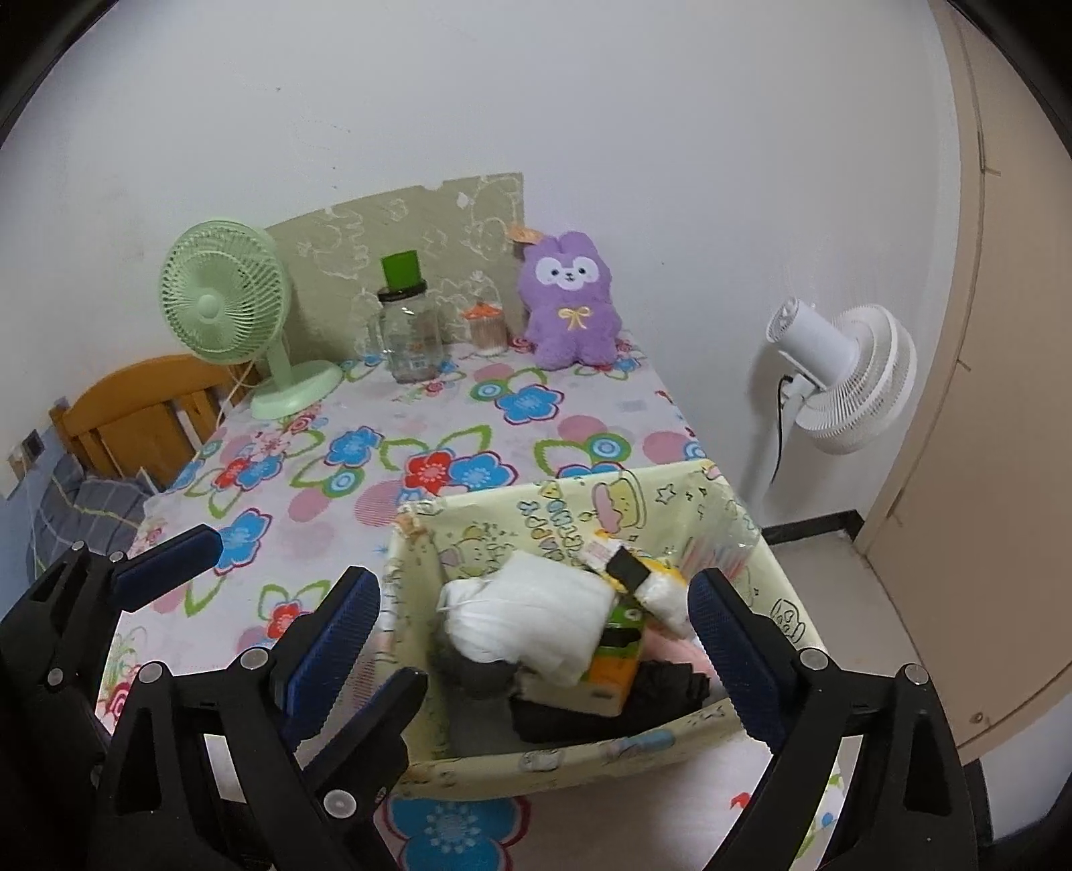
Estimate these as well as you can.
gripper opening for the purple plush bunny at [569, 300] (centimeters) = 12
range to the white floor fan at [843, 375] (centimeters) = 53
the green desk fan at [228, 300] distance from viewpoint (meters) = 0.39
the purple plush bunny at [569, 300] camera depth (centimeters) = 54
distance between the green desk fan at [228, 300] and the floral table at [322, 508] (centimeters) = 31
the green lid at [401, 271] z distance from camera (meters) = 0.49
